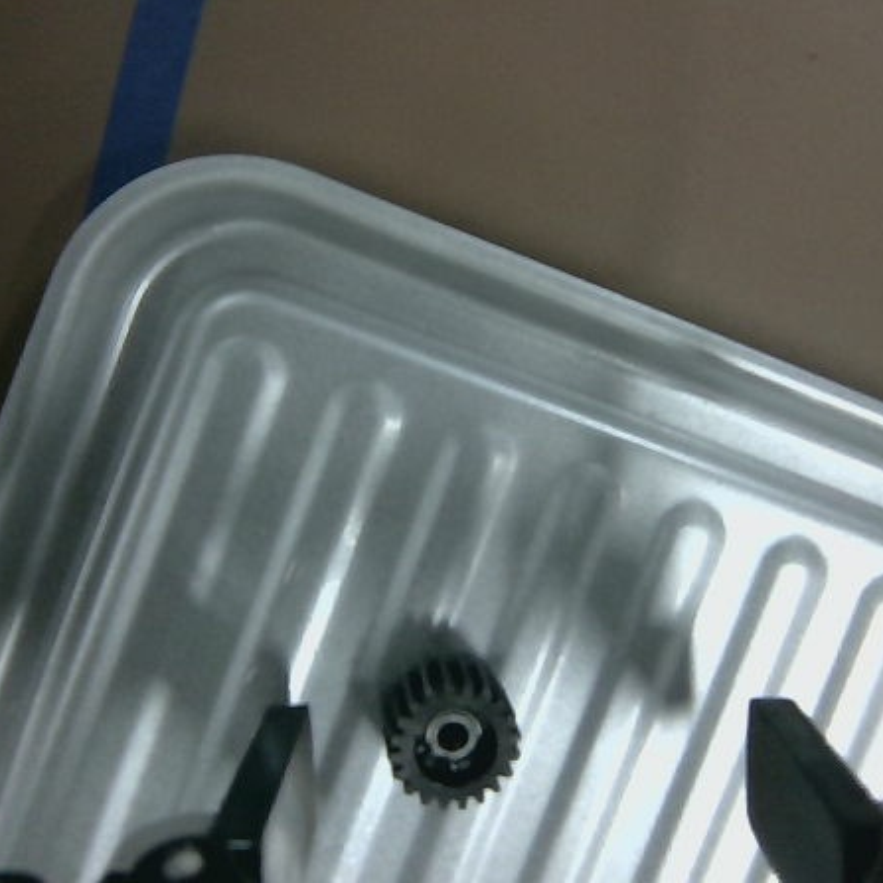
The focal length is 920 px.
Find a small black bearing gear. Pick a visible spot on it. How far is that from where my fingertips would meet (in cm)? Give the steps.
Where the fingertips would meet: pixel (526, 739), depth ≈ 16.0 cm
Small black bearing gear: pixel (451, 733), depth ≈ 15.0 cm
Ahead = object depth − fingertip depth = 15.0 − 16.0 = -1.0 cm
Right of the fingertips ≈ -1.3 cm
Down from the fingertips ≈ -0.5 cm
Total distance = √(ahead² + right² + down²) = √((-1.0)² + (-1.3)² + (-0.5)²) = 1.7 cm
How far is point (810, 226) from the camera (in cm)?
16.1
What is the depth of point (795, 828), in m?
0.129
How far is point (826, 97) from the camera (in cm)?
15.9
